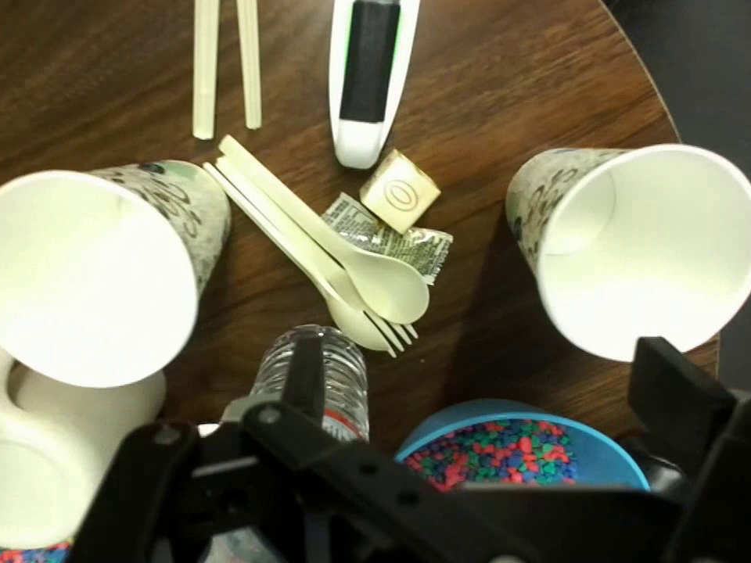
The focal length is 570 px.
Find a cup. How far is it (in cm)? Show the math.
Location: (92, 245)
Opposite edges: (90, 172), (108, 386)
Size in pixels = √((108 - 90)² + (386 - 172)²) = 215 px
Actual size ≈ 8.6 cm
Depth = focal length × actual size / size in pixels = 570 × 8.6 / 215 = 22.8 cm
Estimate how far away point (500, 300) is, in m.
0.362
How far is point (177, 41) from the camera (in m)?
0.302
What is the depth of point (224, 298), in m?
0.356
